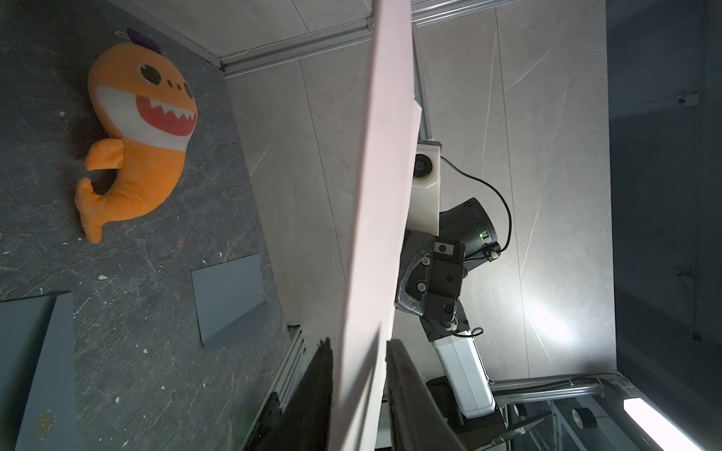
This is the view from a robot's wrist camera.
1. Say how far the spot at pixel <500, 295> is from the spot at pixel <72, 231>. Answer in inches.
35.1 in
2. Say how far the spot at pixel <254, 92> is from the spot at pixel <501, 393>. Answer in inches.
44.3 in
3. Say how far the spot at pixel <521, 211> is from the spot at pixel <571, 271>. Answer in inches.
8.7 in
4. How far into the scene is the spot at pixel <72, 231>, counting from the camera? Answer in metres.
0.272 m
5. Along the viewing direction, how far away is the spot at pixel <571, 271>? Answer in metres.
0.715 m
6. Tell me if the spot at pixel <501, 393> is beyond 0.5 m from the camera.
Yes
